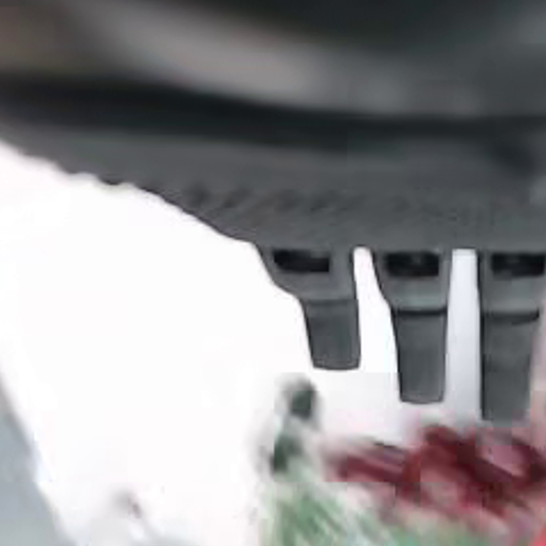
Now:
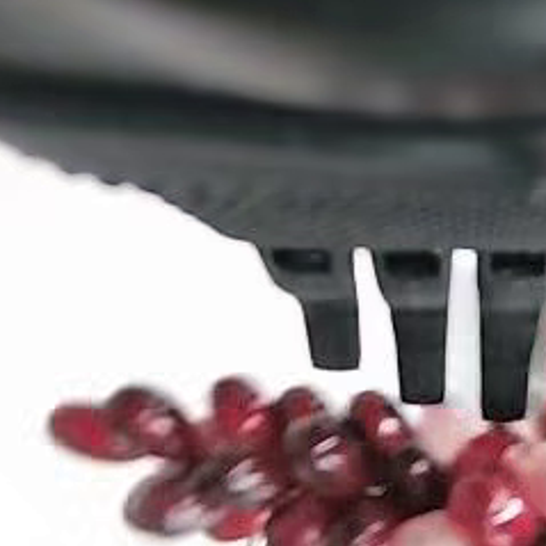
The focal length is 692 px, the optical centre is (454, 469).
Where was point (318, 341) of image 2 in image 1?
on the gripper
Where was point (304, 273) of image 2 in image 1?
on the gripper
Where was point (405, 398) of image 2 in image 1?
on the gripper
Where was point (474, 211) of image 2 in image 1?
on the gripper
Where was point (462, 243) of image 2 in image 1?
on the gripper
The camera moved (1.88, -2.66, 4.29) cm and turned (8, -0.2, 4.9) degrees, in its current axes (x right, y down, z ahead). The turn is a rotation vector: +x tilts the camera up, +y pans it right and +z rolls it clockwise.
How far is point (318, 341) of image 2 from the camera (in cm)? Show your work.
Same point in image 1: it moves with the camera, so can't triangulate
Estimated depth ≈ 13.9 cm
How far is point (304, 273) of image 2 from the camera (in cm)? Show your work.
Same point in image 1: it moves with the camera, so can't triangulate
Estimated depth ≈ 11.4 cm
